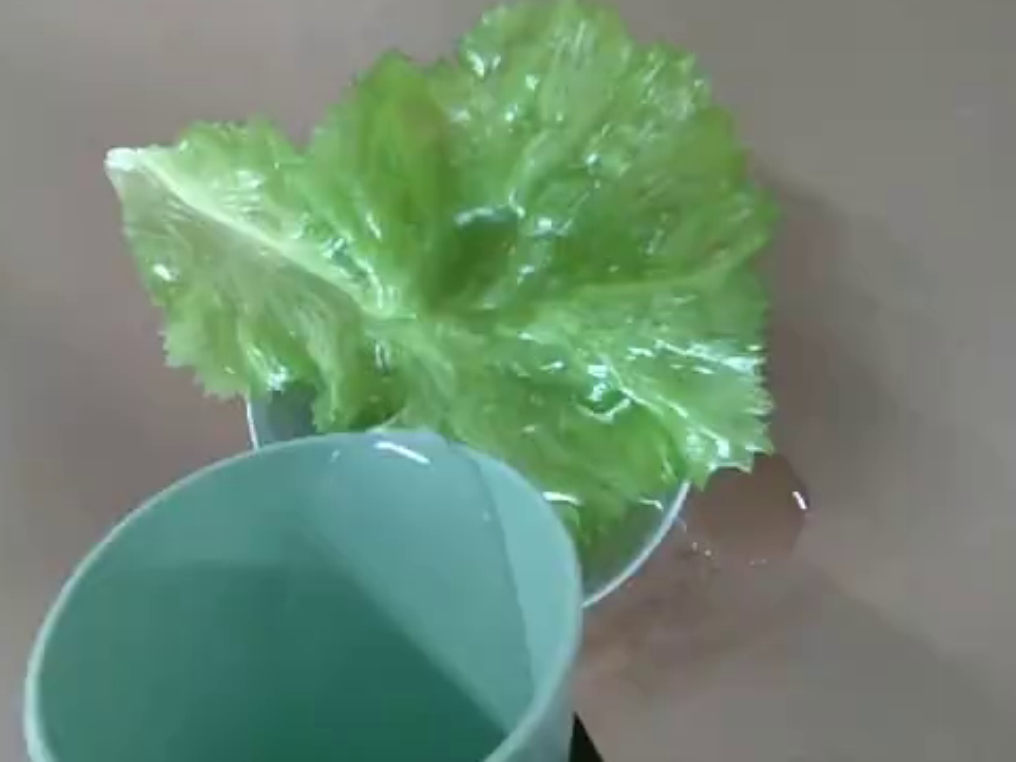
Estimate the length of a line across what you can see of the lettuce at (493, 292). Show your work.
Actual size ≈ 13.9 cm
Opposite edges: (217, 394), (761, 194)
Apparent size = √((761 − 217)² + (394 − 194)²) = 580 px
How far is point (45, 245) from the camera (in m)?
0.312
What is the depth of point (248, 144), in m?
0.185
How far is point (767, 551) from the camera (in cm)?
21.5
